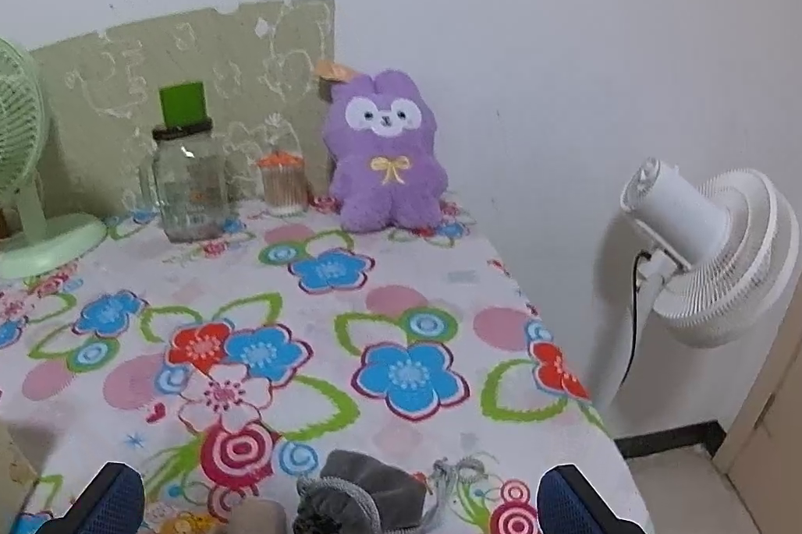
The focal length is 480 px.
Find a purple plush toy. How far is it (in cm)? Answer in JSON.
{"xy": [380, 123], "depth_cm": 52.1}
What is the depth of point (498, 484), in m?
0.253
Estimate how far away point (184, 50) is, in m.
0.541
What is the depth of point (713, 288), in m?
0.495
